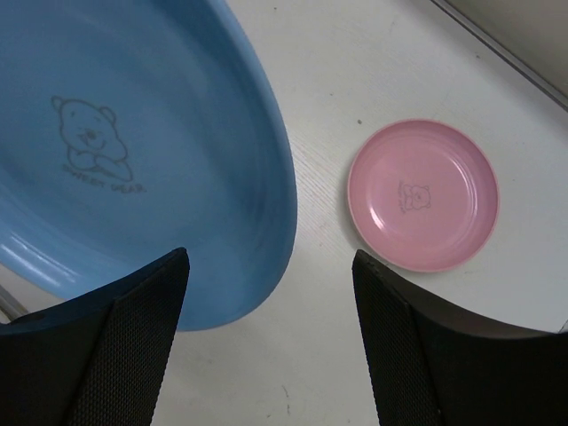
Prompt: If you cut the picture in two and binned the half with the part of the light blue plate located at (x=129, y=104), which half, left or right, did you bin?
Response: left

Prompt: Which side edge of the image, left or right, would the pink plate located at (x=422, y=193) reach first if pushed sideways along the shortest route out?
Response: right

